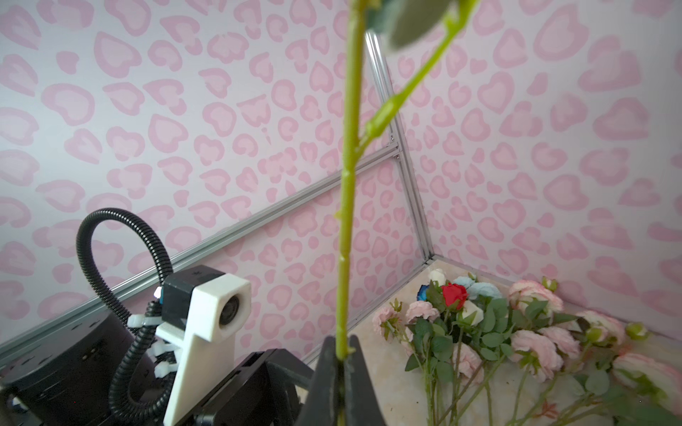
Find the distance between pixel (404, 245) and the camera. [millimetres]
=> 866 millimetres.
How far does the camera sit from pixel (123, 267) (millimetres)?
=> 513 millimetres.
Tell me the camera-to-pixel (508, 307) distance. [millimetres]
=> 508 millimetres.
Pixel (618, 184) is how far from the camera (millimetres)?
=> 404 millimetres.
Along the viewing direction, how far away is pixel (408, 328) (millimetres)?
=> 563 millimetres.
